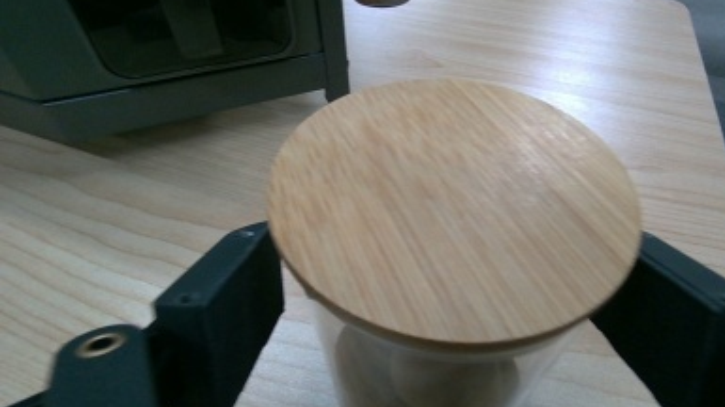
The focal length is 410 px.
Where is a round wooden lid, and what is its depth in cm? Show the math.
Pixel: (456, 210)
Opposite edges: (268, 212), (639, 212)
Apparent size = 639 − 268 = 371 px
Physical size ≈ 5.9 cm
Depth = focal length × physical size / apparent size = 410 × 5.9 / 371 = 6.5 cm
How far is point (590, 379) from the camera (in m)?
0.13
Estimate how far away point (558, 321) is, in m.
0.06
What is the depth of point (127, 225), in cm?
17.4
